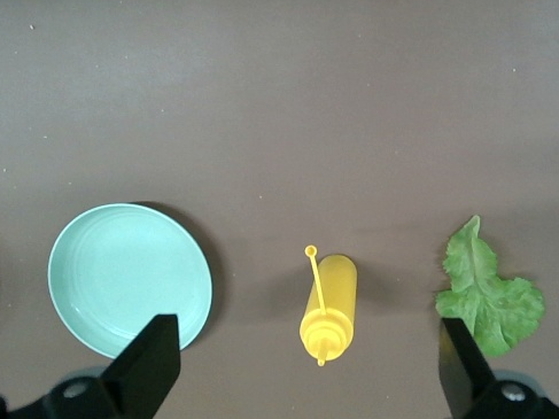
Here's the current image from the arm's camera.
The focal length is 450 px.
If a laser dot intended for the green lettuce leaf near [502, 310] fell on the yellow squeeze bottle near [328, 324], would the dot be off to the left or right of where it should be? Answer in JSON. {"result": "left"}
To retreat from the green lettuce leaf near [502, 310], should a gripper at the image's centre head right or left in the picture? Answer in JSON. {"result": "left"}
